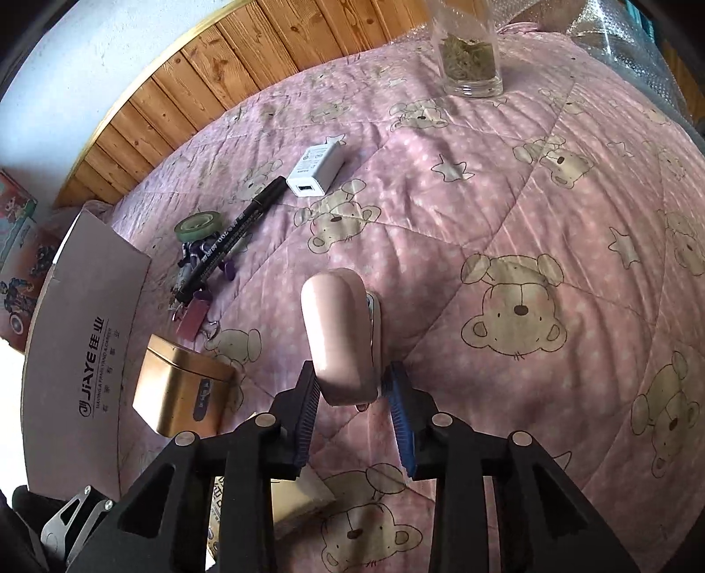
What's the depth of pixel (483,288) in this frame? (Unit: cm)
about 12.3 cm
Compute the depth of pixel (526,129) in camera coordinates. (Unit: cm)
about 15.5 cm
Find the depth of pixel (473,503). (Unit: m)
about 0.045 m
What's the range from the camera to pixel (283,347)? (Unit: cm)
about 15.0 cm
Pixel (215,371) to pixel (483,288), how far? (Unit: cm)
about 15.2 cm
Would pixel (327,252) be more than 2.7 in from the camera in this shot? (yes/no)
yes
